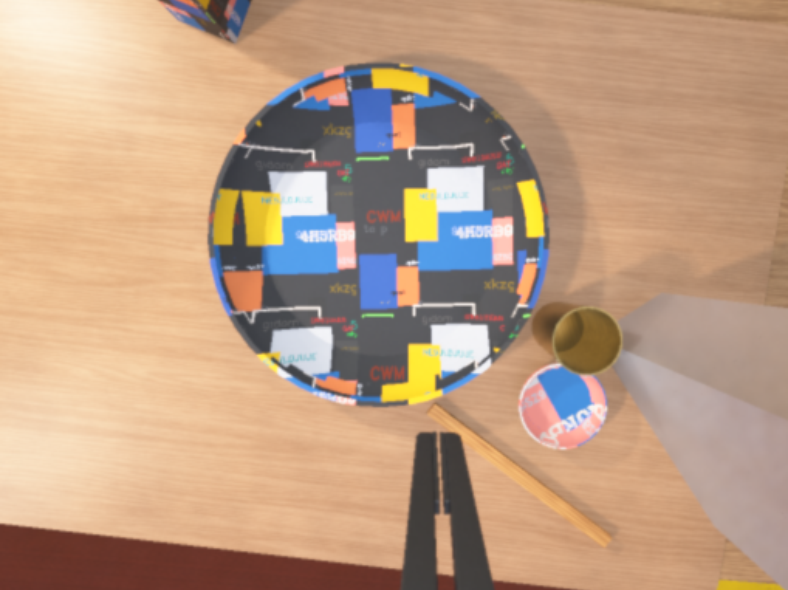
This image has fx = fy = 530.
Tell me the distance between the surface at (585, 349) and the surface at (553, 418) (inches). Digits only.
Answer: 2.3
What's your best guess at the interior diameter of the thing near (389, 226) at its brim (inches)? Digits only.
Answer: 8.5
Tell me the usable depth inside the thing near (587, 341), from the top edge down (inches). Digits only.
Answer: 2.5
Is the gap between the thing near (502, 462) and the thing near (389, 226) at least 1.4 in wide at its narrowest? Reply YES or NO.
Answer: NO
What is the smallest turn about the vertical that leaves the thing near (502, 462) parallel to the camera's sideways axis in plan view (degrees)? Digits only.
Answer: 37
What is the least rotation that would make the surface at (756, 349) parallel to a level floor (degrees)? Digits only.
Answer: 90
